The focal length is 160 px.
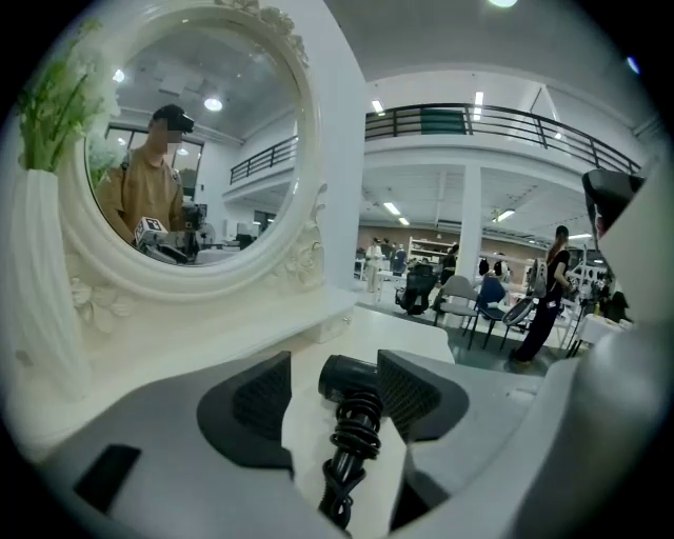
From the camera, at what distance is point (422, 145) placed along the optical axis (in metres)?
1.922

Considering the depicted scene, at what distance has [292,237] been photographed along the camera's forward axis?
1.236 ft

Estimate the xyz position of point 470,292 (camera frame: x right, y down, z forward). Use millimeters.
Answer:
(1699, 283, 1677)

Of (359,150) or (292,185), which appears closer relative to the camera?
(292,185)

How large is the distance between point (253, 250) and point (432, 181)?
11.125 feet

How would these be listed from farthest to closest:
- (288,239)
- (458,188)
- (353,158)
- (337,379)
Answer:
(458,188), (353,158), (288,239), (337,379)

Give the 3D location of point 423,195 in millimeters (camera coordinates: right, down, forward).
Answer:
(2048, -1772, 3288)

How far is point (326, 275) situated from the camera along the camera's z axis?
55.8cm

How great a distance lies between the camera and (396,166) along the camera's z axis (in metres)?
2.317

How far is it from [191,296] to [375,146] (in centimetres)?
315.3

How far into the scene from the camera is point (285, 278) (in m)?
0.384

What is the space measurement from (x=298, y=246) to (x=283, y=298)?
0.137 metres

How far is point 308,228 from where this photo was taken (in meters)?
0.416

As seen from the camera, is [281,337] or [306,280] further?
[306,280]

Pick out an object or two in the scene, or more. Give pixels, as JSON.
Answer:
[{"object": "handle", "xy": [342, 470]}]

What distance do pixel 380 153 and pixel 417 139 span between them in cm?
65.8

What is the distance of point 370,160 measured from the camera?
246.3cm

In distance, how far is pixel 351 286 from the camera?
81.5 cm
